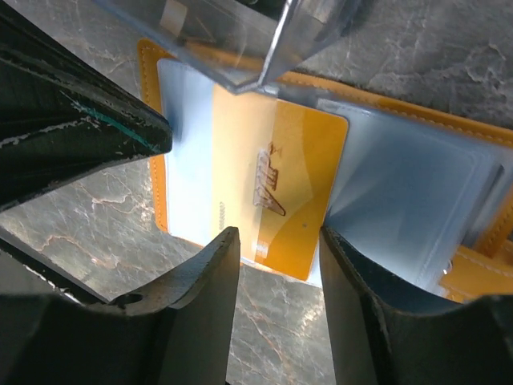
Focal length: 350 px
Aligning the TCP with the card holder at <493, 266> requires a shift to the right.
